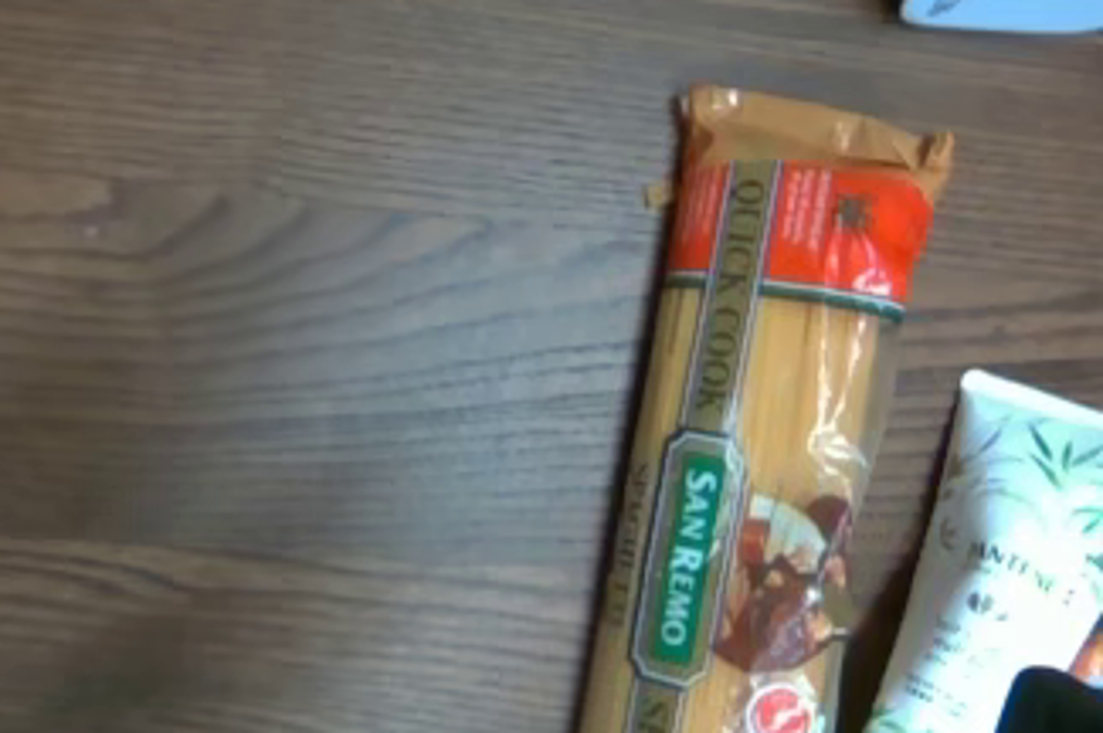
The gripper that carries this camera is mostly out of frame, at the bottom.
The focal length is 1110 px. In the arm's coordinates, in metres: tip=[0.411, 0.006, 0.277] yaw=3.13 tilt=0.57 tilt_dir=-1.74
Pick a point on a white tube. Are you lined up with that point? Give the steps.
White tube: at (1063, 483)
Where the gripper would land: (307, 525)
Offset right in the picture ≈ 0.244 m
Offset up in the picture ≈ 0.016 m
Picture right, in the arm's axes = (cos(yaw), sin(yaw)) = (cos(3.13), sin(3.13)) = (-1.000, 0.012)
Picture up, in the arm's axes = (-sin(yaw), cos(yaw)) = (-0.012, -1.000)
Move = offset right × picture right + offset up × picture up = 0.244 × (-1.000, 0.012) + 0.016 × (-0.012, -1.000) = (-0.244, -0.013) m
Goal = tip + move = (0.411, 0.006) + (-0.244, -0.013) = (0.167, -0.007) m
Distance to move = √((-0.244)² + (-0.013)²) = 0.244 m
Lined up (within 0.02 m)? 0.244 ≥ 0.02, so no
